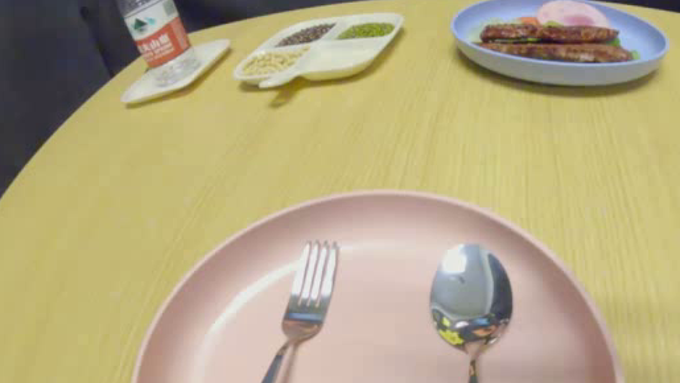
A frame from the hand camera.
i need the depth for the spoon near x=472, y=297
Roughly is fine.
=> 0.16m
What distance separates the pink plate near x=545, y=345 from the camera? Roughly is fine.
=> 0.14m
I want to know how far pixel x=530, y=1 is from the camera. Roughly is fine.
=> 0.40m
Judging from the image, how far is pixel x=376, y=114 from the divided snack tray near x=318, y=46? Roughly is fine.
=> 0.15m
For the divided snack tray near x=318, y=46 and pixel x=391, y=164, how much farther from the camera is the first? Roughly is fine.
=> 0.14m
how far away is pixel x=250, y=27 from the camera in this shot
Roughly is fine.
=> 0.62m
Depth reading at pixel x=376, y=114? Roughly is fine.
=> 0.32m
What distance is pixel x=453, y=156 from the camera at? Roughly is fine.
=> 0.26m
